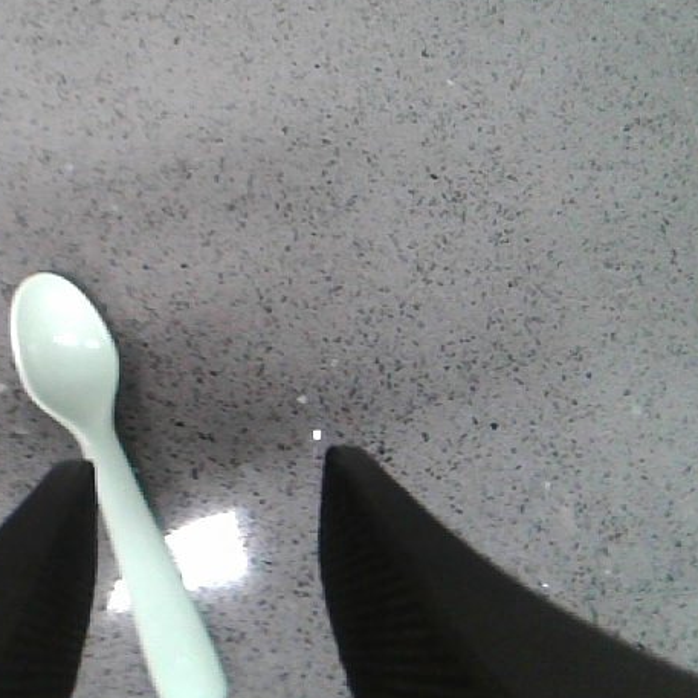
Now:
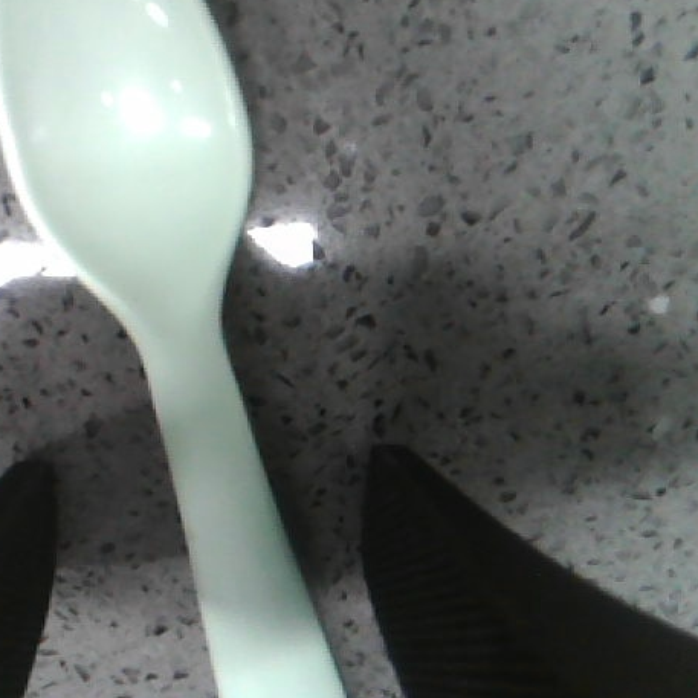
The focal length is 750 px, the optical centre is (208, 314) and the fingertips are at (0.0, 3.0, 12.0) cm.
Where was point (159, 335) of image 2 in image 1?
[84, 431]
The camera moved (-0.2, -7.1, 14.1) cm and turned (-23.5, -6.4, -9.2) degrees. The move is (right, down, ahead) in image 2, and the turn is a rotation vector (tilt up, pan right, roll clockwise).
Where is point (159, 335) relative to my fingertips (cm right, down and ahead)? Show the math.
In image 1: (84, 431)
Lens distortion: small
With the camera's turn undone = (84, 431) rotated by (23.5, 6.4, 9.2) degrees = (176, 105)
Parallax in y = 105 − 335 = -230 px
Pixels from centre = 105 − 314 = -209 px
Depth = (focal length × move down − pixels from centre × move ahead) ÷ parallax = (750 × (-7.1) − (-209) × 14.1) ÷ (-230) = (-5325 − (-2946.9)) ÷ (-230) = -2378.1 ÷ (-230) = 10.3 cm
Right of the camera = (x − centre x) × depth ÷ focal length = (159 − 208) × 10.3 ÷ 750 = -0.7 cm
Down from the camera = (y − centre y) × depth ÷ focal length = (335 − 314) × 10.3 ÷ 750 = 0.3 cm
Offset = (right, down, depth) − fingertips = (-0.7, 0.3, 10.3) − (0.0, 3.0, 12.0) = (-0.7, -2.7, -1.7) cm
Is that point where the fingertips would close? no
